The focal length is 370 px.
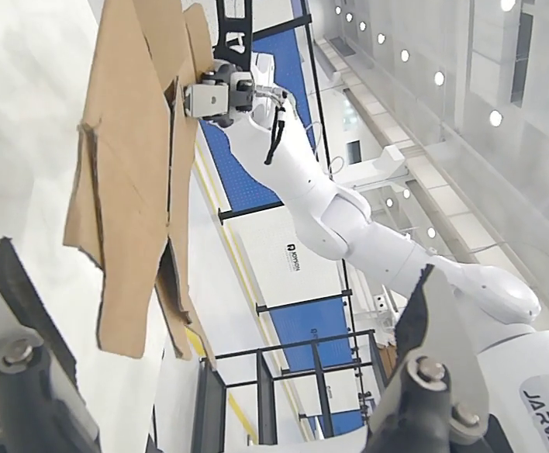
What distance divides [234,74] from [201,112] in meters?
0.063

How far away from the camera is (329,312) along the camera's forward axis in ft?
12.715

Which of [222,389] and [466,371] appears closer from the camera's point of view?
[466,371]

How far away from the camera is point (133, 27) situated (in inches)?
5.66

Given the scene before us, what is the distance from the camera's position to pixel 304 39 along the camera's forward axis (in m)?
2.807

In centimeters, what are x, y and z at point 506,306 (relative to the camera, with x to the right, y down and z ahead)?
(33.7, 11.6, 56.1)

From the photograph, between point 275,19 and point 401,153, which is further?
point 401,153

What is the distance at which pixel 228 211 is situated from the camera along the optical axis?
3616 millimetres

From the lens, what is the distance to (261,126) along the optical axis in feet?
1.427

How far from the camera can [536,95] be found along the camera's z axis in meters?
4.132

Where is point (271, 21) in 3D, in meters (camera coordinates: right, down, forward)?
(-0.021, -1.479, 2.755)

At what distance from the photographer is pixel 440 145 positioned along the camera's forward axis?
19.185ft

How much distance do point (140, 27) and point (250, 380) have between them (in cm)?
300.4

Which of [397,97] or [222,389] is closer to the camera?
[222,389]

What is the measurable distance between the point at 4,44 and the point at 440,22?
6.010 m

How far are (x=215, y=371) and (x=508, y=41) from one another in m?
4.576

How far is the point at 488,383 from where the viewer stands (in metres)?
0.440
